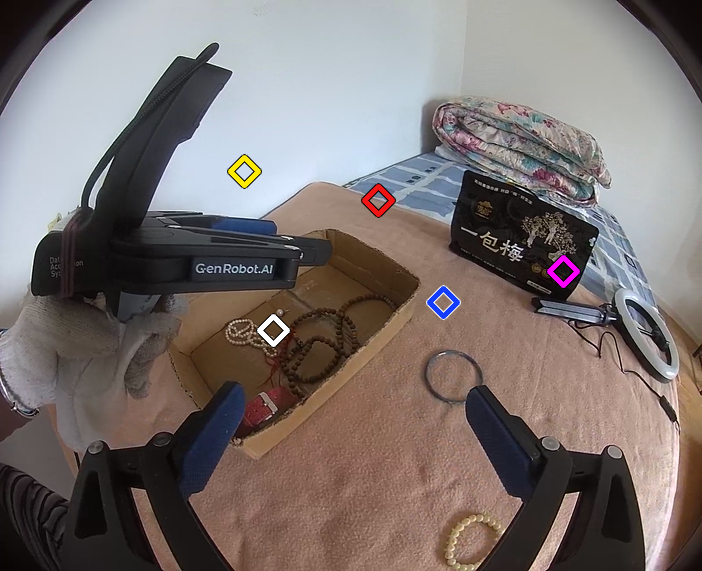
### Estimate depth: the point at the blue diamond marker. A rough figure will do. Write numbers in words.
thirty-six centimetres

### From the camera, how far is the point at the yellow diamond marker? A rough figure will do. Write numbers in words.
forty-three centimetres

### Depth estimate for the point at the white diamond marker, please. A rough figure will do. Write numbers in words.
thirty-two centimetres

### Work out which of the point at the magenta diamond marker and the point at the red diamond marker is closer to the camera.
the point at the magenta diamond marker

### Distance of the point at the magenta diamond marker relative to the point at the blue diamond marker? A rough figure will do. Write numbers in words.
twenty-one centimetres

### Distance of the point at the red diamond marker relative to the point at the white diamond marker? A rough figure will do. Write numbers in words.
thirty-nine centimetres

